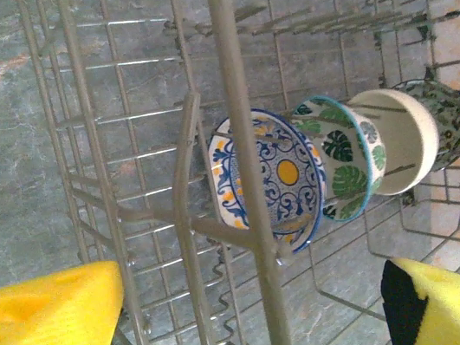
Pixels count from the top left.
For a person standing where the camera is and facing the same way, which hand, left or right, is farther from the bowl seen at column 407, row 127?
Left
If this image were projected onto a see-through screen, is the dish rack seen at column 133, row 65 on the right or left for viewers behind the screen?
Right
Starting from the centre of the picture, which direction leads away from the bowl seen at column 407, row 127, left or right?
Left
